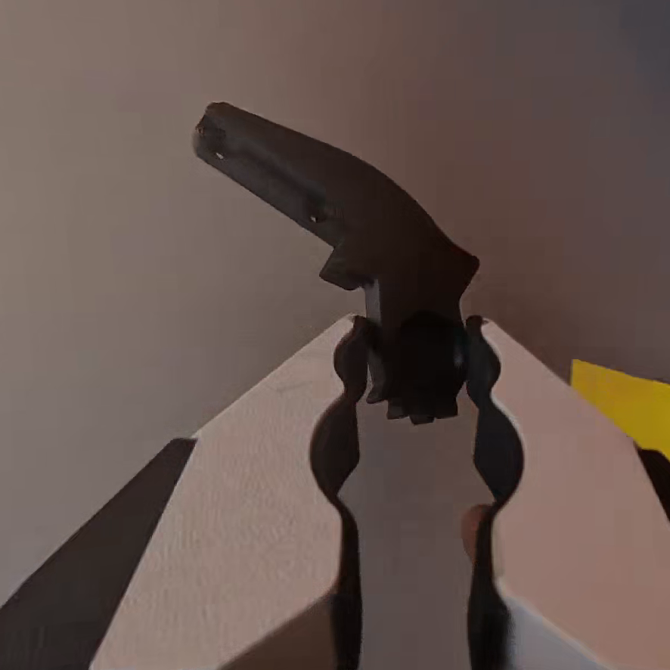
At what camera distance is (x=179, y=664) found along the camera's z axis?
0.211 ft

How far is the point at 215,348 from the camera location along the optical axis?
19.4 cm

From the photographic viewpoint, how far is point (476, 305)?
0.21 m

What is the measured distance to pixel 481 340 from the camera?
12.0cm

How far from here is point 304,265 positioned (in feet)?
0.67
